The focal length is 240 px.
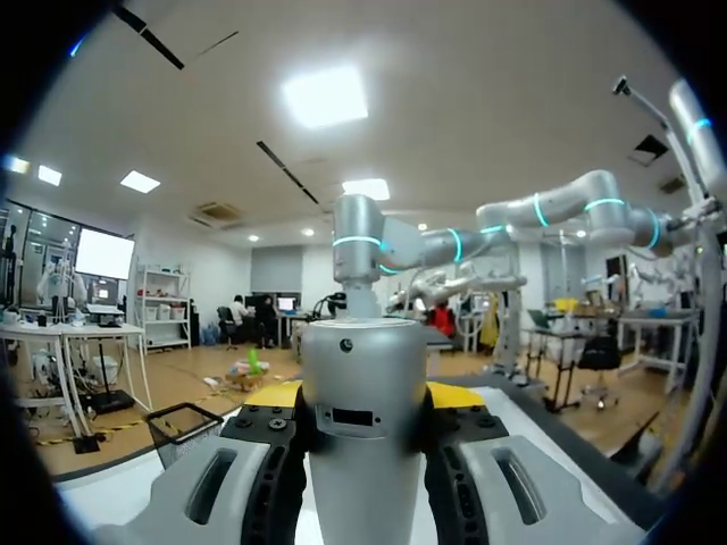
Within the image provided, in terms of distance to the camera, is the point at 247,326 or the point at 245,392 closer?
the point at 245,392

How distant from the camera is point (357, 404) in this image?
0.07 metres

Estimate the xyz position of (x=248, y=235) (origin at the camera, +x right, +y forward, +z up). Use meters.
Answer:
(-2.729, 4.891, 1.019)

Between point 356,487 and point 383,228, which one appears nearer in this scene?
point 356,487

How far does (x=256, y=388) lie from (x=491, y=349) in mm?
4371

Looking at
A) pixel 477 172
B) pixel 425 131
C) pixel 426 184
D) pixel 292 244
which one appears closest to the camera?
pixel 425 131

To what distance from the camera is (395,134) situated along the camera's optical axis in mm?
2113

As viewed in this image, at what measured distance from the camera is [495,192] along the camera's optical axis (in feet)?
10.29

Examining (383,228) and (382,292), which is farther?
(382,292)

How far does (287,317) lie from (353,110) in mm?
4569

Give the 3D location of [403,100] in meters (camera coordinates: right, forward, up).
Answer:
(0.298, 1.629, 1.550)

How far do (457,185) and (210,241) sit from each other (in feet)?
17.09

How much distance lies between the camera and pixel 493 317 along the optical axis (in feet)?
13.34

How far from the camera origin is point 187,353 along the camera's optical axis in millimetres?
3262

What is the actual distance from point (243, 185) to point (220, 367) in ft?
8.82

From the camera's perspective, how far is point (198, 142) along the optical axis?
5.901 ft

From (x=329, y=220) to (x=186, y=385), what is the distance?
364.7 centimetres

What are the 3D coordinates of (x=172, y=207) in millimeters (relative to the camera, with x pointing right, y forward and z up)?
(-3532, 3090, 1320)

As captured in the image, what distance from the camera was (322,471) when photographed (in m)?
0.07

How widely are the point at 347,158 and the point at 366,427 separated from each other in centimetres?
290.1

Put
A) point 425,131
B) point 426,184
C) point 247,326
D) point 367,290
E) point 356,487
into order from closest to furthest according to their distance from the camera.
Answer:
1. point 356,487
2. point 367,290
3. point 425,131
4. point 426,184
5. point 247,326

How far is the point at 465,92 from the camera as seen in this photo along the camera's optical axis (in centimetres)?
142.8

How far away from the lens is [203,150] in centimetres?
196.3
